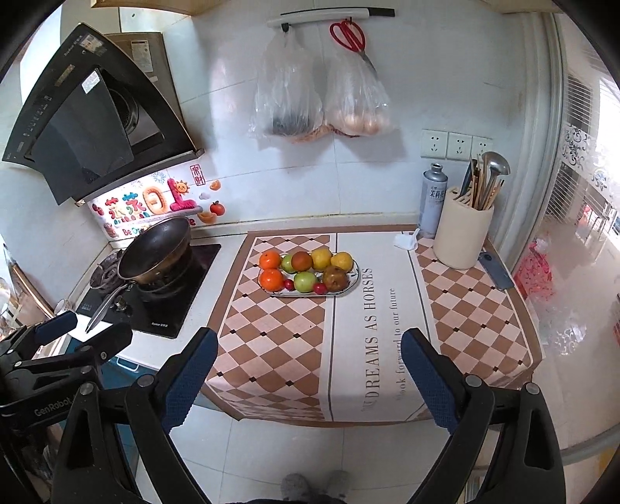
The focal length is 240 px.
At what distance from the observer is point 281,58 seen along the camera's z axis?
409mm

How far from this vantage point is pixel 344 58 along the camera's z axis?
1.336 feet

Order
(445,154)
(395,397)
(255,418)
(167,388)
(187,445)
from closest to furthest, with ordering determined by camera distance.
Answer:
(167,388)
(395,397)
(445,154)
(255,418)
(187,445)

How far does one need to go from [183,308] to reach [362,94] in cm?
75.7

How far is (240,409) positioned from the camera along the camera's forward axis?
1.893 feet

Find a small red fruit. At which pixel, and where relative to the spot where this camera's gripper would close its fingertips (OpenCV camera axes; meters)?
(289, 285), offset (-0.052, 0.023, 0.501)

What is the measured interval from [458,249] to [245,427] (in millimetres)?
1252

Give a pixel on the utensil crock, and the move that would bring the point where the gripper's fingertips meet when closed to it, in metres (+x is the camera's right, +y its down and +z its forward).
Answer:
[463,237], offset (0.413, -0.105, 0.412)

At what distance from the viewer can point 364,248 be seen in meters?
0.736

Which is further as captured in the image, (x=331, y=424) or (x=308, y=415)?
(x=331, y=424)

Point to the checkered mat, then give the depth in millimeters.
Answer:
(271, 341), 541 millimeters

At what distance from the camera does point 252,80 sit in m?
0.510

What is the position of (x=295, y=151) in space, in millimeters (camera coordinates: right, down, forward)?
(-38, -335, 666)

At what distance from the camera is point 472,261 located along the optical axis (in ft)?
1.903

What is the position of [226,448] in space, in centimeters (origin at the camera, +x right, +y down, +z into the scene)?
(-43.1, 97.4, 91.9)

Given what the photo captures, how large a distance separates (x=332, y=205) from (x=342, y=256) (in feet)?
0.799

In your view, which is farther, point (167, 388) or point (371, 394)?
point (371, 394)

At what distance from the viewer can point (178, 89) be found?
512 millimetres

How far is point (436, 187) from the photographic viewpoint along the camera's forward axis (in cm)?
60.1

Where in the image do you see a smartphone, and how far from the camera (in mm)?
(496, 270), 571 mm

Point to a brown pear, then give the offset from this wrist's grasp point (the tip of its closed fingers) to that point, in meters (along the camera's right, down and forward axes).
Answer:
(335, 277), offset (0.065, 0.000, 0.447)

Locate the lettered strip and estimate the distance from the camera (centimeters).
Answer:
(372,322), 54.1 centimeters

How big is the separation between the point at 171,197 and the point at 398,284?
2.827 feet
